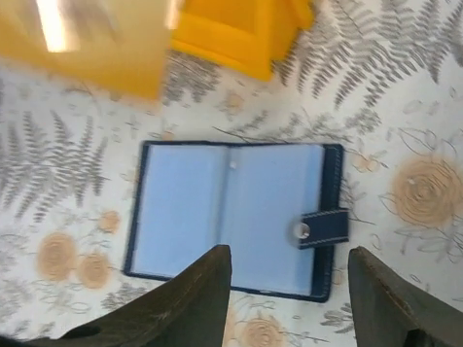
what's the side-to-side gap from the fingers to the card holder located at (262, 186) That's 1.9 centimetres left.
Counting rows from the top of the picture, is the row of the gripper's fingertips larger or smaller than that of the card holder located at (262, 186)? The row number is larger for the gripper's fingertips.
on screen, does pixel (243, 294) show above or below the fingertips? In the 2D image, pixel (243, 294) is below the fingertips.
